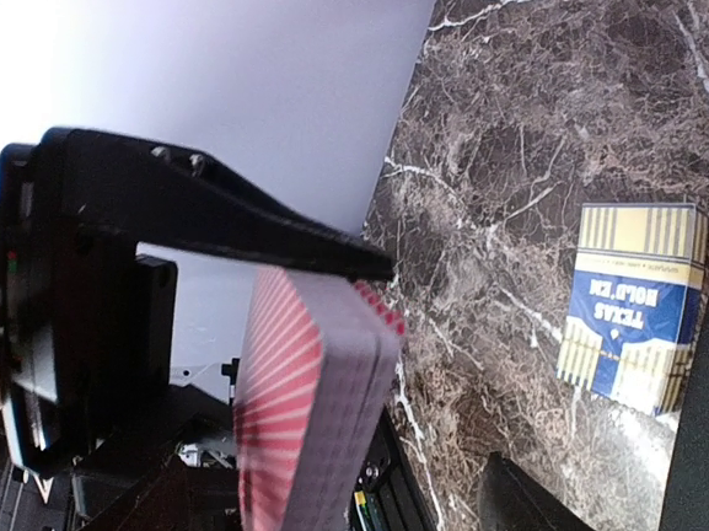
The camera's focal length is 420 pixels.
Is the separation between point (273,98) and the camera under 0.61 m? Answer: yes
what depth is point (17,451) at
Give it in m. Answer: 0.090
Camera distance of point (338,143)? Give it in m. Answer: 0.511
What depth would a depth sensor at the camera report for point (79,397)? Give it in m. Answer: 0.096
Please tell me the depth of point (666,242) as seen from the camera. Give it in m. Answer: 0.146
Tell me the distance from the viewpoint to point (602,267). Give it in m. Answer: 0.179
